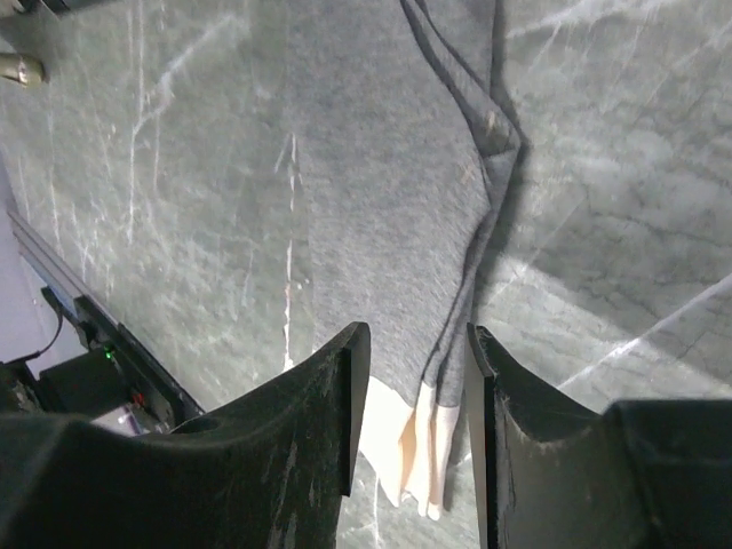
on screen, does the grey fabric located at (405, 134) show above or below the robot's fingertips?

Above

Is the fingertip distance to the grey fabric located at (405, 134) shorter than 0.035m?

No

